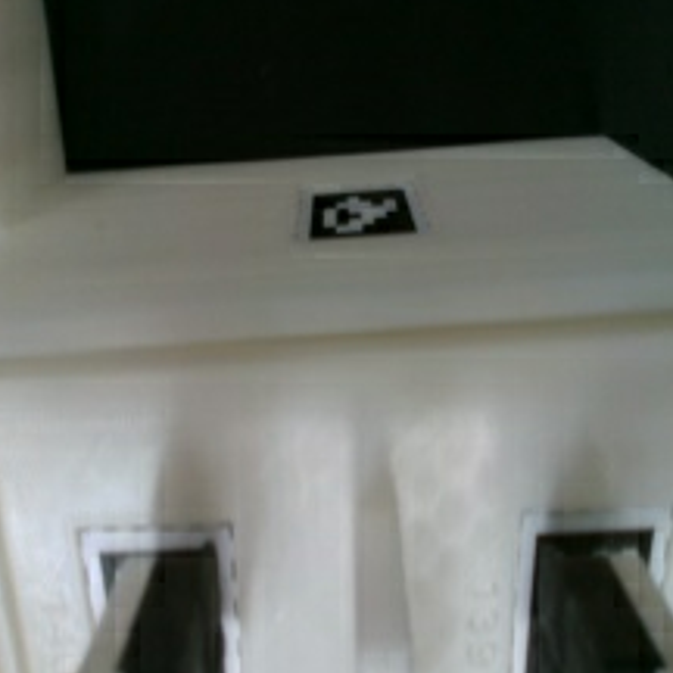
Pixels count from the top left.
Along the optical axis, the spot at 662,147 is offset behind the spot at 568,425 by 45 mm.
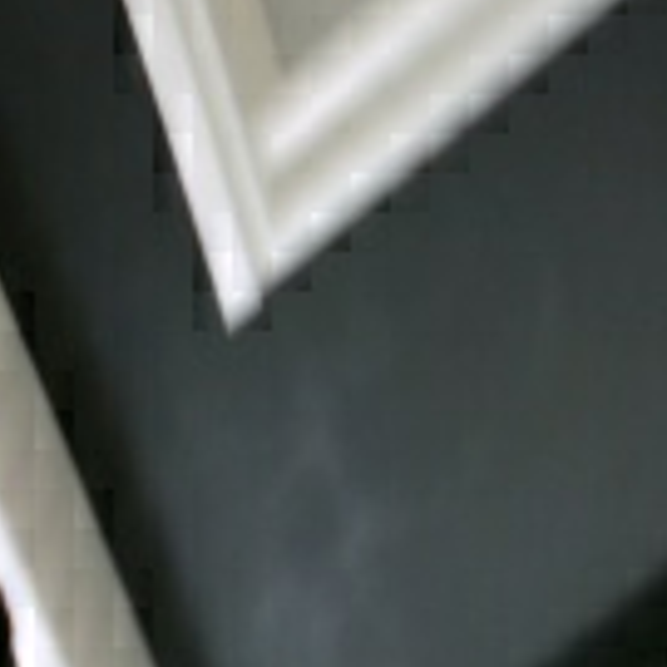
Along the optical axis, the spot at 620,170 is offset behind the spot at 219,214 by 59 mm.
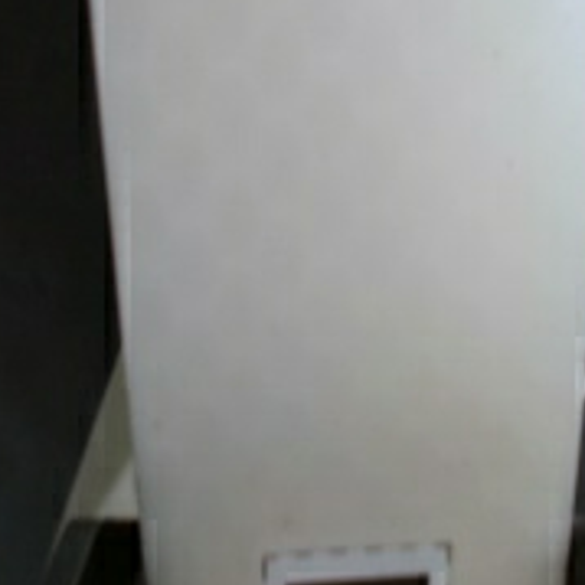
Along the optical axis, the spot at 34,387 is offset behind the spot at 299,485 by 173 mm.
